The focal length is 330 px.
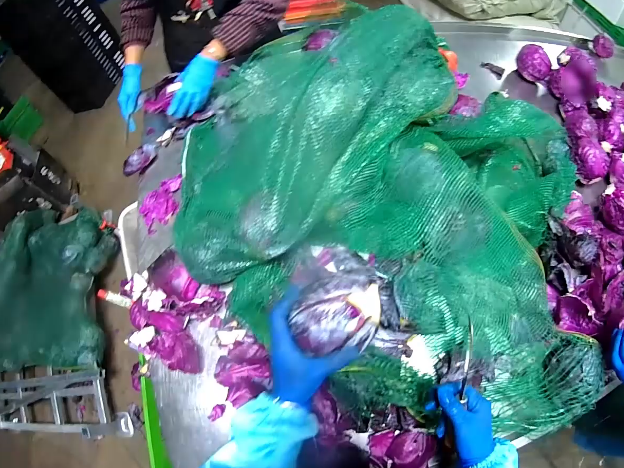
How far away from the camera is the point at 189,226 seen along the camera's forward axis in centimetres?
54.9

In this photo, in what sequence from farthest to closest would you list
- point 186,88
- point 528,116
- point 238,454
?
point 186,88, point 528,116, point 238,454

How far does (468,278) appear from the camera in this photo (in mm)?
532

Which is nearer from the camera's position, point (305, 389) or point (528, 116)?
point (305, 389)

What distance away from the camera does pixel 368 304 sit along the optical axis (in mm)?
380

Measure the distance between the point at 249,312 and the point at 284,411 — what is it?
21.1 centimetres

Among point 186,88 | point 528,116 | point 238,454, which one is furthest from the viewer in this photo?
point 186,88

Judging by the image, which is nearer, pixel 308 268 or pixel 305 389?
pixel 305 389

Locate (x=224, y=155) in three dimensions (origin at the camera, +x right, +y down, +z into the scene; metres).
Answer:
(-0.162, -0.148, 0.581)

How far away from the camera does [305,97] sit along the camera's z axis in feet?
1.558

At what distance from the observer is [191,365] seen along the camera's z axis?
546 millimetres

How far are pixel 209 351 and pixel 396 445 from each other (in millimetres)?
376

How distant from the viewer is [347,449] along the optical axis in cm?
46.1

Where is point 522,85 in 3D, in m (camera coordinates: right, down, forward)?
(0.600, -0.446, 0.726)

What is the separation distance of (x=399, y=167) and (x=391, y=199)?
58 mm

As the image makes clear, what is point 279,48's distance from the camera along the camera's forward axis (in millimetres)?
737

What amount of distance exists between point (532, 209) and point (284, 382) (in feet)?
1.790

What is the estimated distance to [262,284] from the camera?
54.8cm

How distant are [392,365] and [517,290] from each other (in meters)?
0.288

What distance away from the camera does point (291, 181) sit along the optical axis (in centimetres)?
48.4

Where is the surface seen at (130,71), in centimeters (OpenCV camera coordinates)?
(-48.6, -44.9, 69.7)

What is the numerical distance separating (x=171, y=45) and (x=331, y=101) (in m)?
0.630
